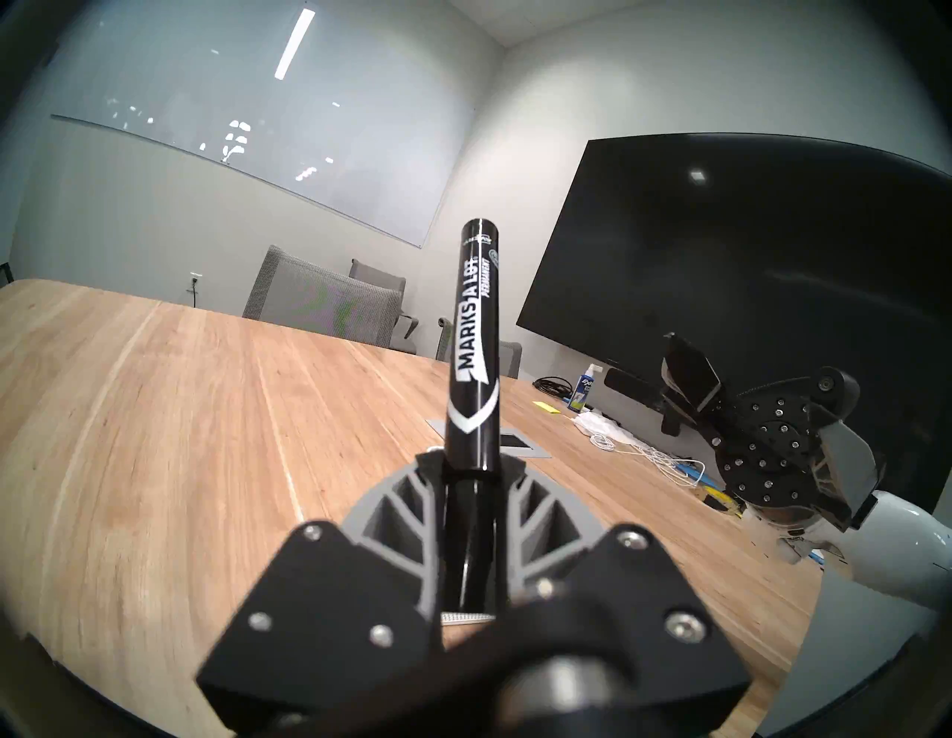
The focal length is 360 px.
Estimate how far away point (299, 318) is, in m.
1.10
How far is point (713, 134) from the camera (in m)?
1.15
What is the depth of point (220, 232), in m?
2.05
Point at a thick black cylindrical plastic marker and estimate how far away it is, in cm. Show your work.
Position in the image: (470, 444)
Opposite edges: (447, 414), (499, 415)
Apparent size = sqrt((499 - 447)**2 + (415 - 414)**2) = 52 px
Actual size ~ 1.8 cm
Depth = focal length * actual size / apparent size = 360 * 1.8 / 52 = 12.5 cm
